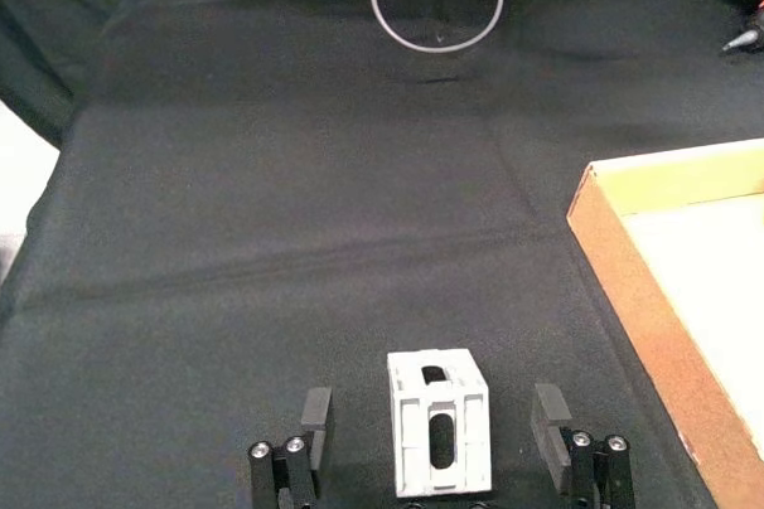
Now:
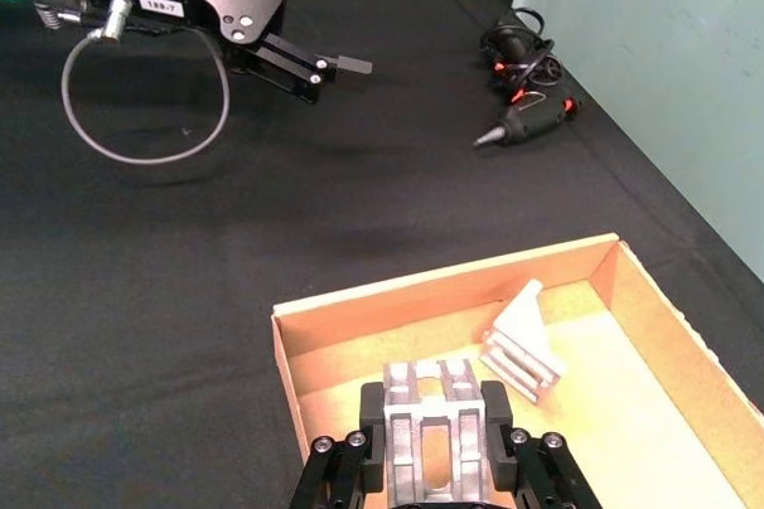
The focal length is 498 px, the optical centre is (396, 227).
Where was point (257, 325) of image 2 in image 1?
[542, 197]
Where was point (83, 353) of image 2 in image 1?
[398, 209]
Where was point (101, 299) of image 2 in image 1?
[402, 169]
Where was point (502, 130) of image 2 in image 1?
[755, 33]
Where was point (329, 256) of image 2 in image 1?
[596, 145]
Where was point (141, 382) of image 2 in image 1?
[452, 235]
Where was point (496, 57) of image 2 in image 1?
out of view
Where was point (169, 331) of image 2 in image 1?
[466, 198]
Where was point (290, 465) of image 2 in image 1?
[601, 312]
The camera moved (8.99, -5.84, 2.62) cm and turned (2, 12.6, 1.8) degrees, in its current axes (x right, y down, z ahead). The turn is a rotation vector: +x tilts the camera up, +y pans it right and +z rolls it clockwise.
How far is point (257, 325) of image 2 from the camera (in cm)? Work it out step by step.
Match in image 1: (542, 197)
Lens distortion: small
Corrected for the turn = (542, 197) rotated by (-2, -12.6, -1.8) degrees = (428, 213)
Disparity in x = 428 - 257 = 171 px
Pixels from centre = 428 - 396 = 32 px
Depth = (focal length × move right - pixels from centre × move ahead) / disparity = (498 × 8.99 - 32 × 2.62) / 171 = (4477.02 - 83.84) / 171 = 4393.18 / 171 = 25.7 cm
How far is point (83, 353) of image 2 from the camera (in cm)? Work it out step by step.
Match in image 1: (398, 209)
Lens distortion: small
Corrected for the turn = (398, 209) rotated by (-2, -12.6, -1.8) degrees = (287, 228)
Disparity in x = 287 - 83 = 204 px
Pixels from centre = 287 - 396 = -109 px
Depth = (focal length × move right - pixels from centre × move ahead) / disparity = (498 × 8.99 - (-109) × 2.62) / 204 = (4477.02 - (-285.58)) / 204 = 4762.6 / 204 = 23.3 cm
